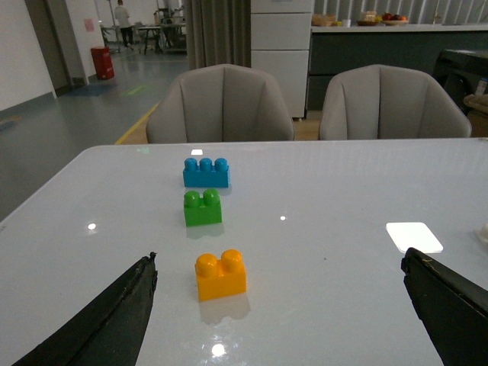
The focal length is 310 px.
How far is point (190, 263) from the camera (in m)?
0.458
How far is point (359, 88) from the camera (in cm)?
103.0
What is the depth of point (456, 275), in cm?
8.3
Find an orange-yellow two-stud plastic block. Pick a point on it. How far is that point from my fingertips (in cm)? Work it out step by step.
Where the fingertips would meet: pixel (270, 251), depth: about 10.2 cm
Orange-yellow two-stud plastic block: pixel (221, 277), depth: about 38.3 cm
Ahead = object depth - fingertip depth = 38.3 - 10.2 = 28.1 cm
Right of the fingertips: about -3.7 cm
Down from the fingertips: about 9.2 cm
Total distance = sqrt(ahead^2 + right^2 + down^2) = sqrt(28.1^2 + (-3.7)^2 + 9.2^2) = 29.8 cm
